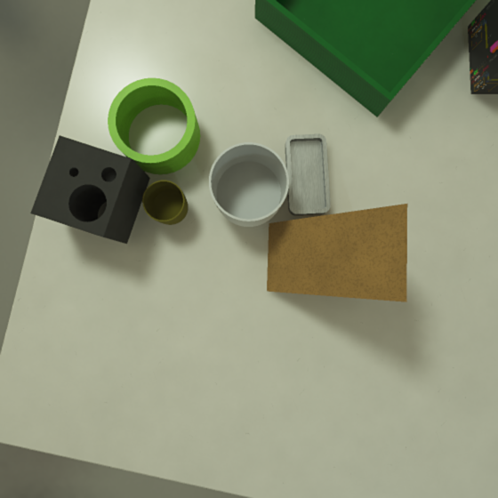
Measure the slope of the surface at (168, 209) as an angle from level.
0 degrees
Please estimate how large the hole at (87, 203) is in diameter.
4 centimetres
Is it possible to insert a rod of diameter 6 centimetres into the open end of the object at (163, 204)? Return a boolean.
False
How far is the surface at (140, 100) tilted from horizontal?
90 degrees
